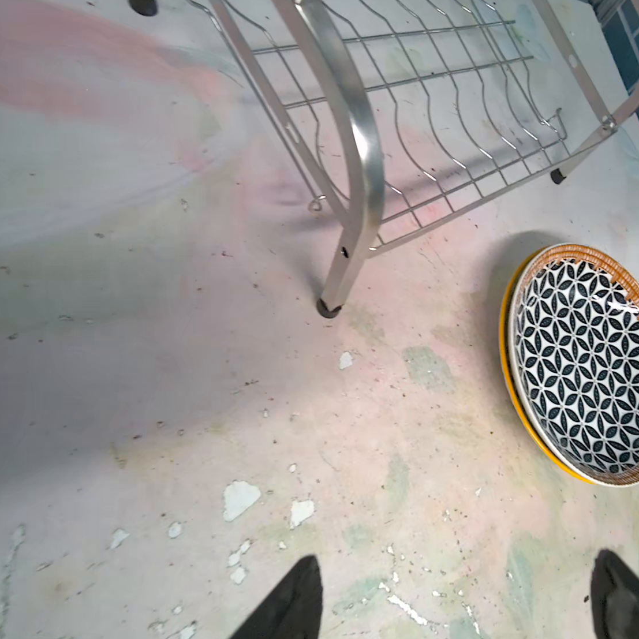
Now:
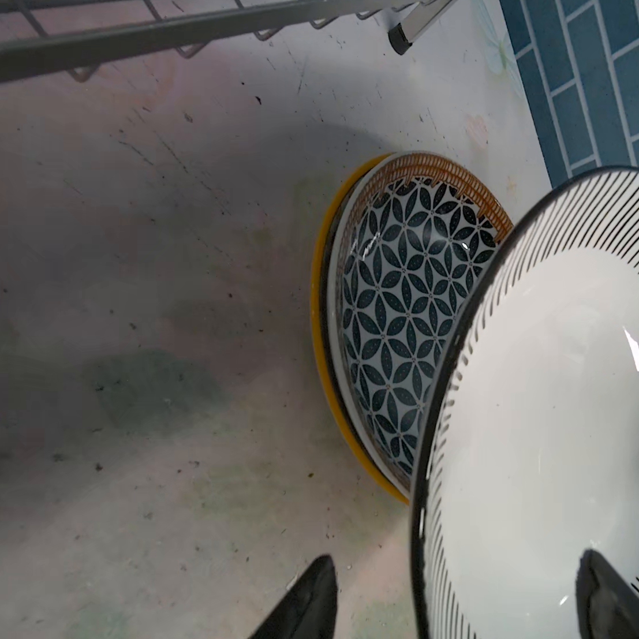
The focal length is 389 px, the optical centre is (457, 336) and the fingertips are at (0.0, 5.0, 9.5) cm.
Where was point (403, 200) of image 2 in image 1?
[555, 273]
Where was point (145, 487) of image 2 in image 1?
[418, 410]
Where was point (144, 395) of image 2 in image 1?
[421, 367]
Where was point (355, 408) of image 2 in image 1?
[524, 394]
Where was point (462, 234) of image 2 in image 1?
[599, 295]
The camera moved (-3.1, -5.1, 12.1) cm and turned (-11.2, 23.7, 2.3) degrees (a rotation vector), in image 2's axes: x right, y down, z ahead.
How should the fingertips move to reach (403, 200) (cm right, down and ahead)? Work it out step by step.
Match in image 1: (555, 273)
Lens distortion: small, but non-square pixels can throw off triangulation
Depth by eye ≈ 23.0 cm
Right of the camera ≈ -3.2 cm
Down from the camera ≈ -7.5 cm
From the fingertips = (right, down, depth) - fingertips = (-3.2, -7.5, 23.0) - (0.0, 5.0, 9.5) = (-3.2, -12.5, 13.5) cm
Between the fingers? no
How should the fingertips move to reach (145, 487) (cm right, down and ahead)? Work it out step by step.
Match in image 1: (418, 410)
Lens distortion: small
With the camera's turn undone = (418, 410) rotated by (11.2, -23.7, -2.3) degrees = (242, 342)
Shift in y = 342 - 487 = -145 px
Pixels from centre = 342 - 336 = 6 px
Depth = (focal length · move down - pixels from centre · move ahead) / shift = (389 · (-5.1) - 6 · 12.1) / (-145) = (-1983.9 - 72.6) / (-145) = -2056.5 / (-145) = 14.2 cm
Right of the camera ≈ -11.4 cm
Down from the camera ≈ 5.1 cm
From the fingertips = (right, down, depth) - fingertips = (-11.4, 5.1, 14.2) - (0.0, 5.0, 9.5) = (-11.4, 0.1, 4.7) cm
Between the fingers? no
